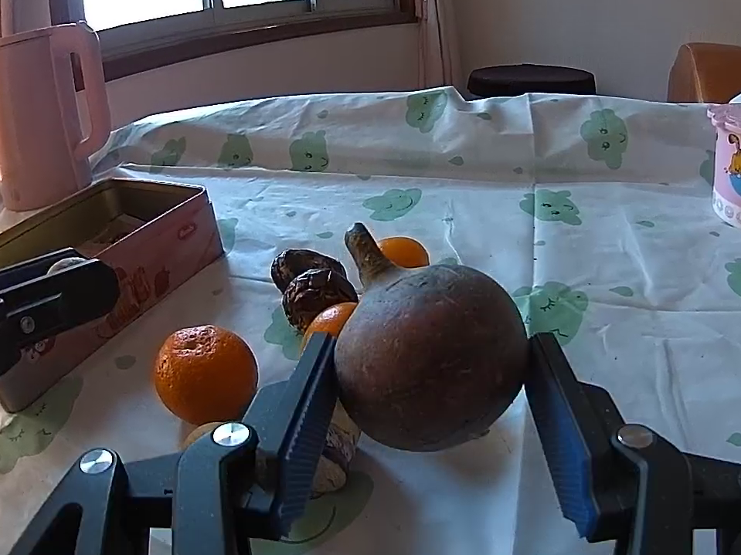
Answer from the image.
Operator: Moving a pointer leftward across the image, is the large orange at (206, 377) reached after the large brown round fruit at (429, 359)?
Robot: Yes.
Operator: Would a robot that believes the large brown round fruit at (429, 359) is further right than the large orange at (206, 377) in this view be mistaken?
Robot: No.
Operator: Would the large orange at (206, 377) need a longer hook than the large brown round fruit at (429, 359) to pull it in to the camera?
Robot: Yes.
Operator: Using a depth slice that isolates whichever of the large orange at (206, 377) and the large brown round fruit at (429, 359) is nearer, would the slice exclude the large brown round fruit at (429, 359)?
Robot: No.
